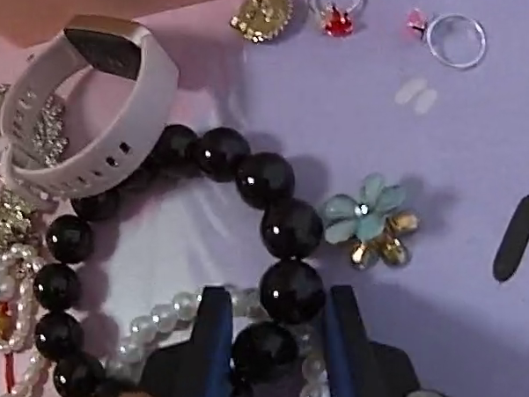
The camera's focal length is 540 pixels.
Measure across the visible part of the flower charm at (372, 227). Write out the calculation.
Real size ≈ 2.1 cm
Opposite edges: (338, 246), (409, 207)
Apparent size = √((409 - 338)² + (246 - 207)²) = 81 px
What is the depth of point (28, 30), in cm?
19.6
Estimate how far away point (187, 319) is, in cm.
14.1
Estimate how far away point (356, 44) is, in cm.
15.4
